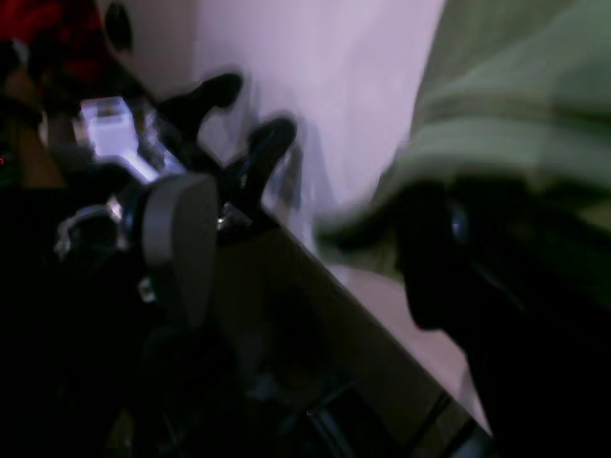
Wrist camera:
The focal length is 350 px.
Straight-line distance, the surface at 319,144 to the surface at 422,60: 10.7 cm.
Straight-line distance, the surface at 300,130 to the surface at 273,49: 6.6 cm.
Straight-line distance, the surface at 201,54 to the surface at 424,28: 29.6 cm.
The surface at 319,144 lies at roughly 27.0 cm from the camera.
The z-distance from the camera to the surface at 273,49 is 27.6 cm.
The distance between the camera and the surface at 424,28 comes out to 17.0 cm.
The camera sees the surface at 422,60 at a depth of 17.7 cm.
